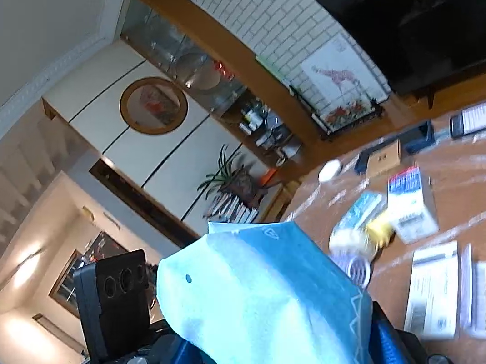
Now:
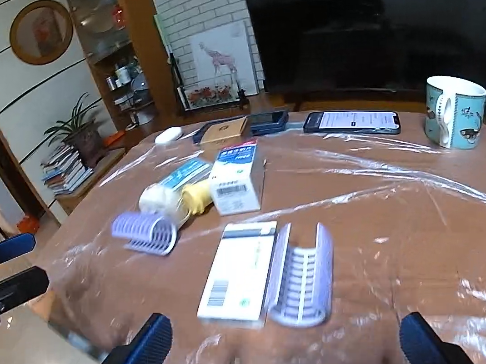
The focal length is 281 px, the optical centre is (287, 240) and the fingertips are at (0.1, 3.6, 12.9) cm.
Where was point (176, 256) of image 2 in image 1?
[373, 289]
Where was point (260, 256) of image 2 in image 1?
[449, 278]
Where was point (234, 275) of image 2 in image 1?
[429, 299]
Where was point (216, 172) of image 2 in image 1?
[391, 204]
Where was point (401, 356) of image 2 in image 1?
out of view
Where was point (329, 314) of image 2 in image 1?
out of view
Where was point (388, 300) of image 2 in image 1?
out of view
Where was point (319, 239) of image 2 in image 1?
out of view
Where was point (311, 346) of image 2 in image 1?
out of view
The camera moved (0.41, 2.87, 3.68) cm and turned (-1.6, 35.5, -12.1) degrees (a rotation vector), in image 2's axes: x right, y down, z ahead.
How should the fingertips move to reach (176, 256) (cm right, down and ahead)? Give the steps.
Same point in image 1: (373, 289)
Lens distortion: small
With the camera's turn undone = (373, 289) rotated by (1.6, -35.5, 12.1) degrees = (183, 280)
Disparity in y = 280 − 256 = 24 px
Pixels from centre = 280 − 240 = 40 px
Depth = (focal length × move down − pixels from centre × move ahead) ÷ disparity = (281 × 2.87 − 40 × 3.68) ÷ 24 = (806.47 − 147.2) ÷ 24 = 659.27 ÷ 24 = 27.5 cm
Right of the camera ≈ -11.6 cm
Down from the camera ≈ 1.7 cm
From the fingertips = (right, down, depth) − fingertips = (-11.6, 1.7, 27.5) − (0.1, 3.6, 12.9) = (-11.7, -1.9, 14.6) cm
Is that point where the fingertips would close? no
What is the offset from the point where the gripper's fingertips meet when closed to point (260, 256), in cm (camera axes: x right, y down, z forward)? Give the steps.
Same point in image 1: (449, 278)
Lens distortion: too large to triangulate
Depth ≈ 22.6 cm
Right of the camera = (x − centre x) × depth ÷ focal length = (260 − 287) × 22.6 ÷ 281 = -2.2 cm
Down from the camera = (y − centre y) × depth ÷ focal length = (256 − 240) × 22.6 ÷ 281 = 1.3 cm
From the fingertips = (right, down, depth) − fingertips = (-2.2, 1.3, 22.6) − (0.1, 3.6, 12.9) = (-2.3, -2.3, 9.7) cm
Is that point where the fingertips would close? no
